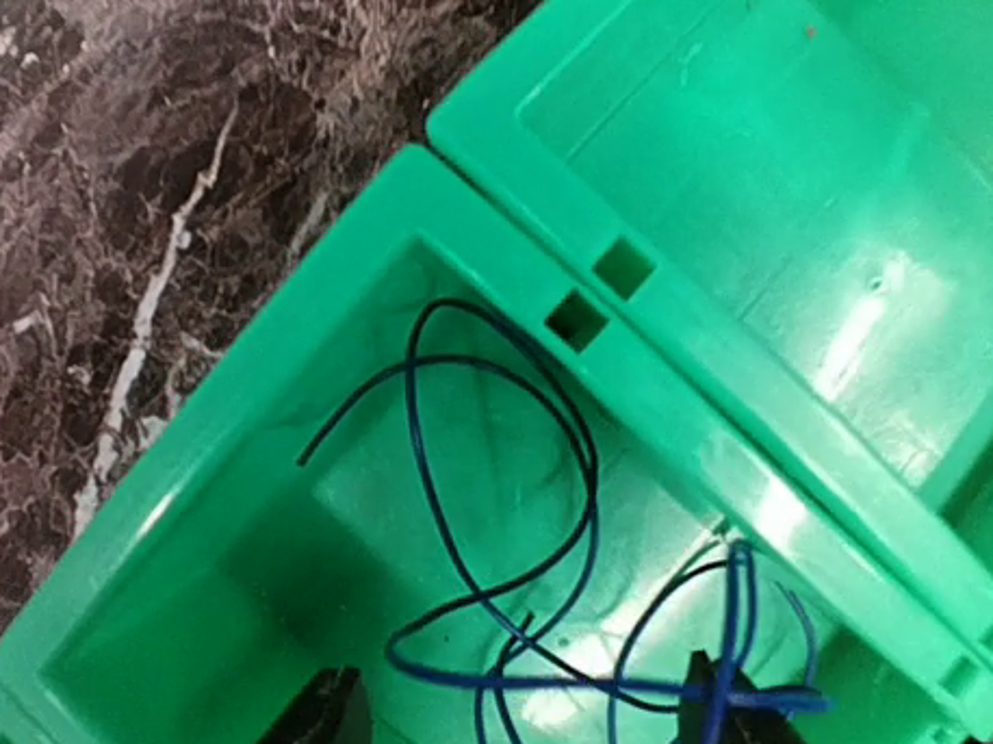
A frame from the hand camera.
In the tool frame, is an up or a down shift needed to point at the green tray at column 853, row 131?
The gripper should go up.
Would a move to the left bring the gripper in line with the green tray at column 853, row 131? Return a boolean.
False
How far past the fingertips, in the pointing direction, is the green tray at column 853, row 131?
That'd be 4.7 in.
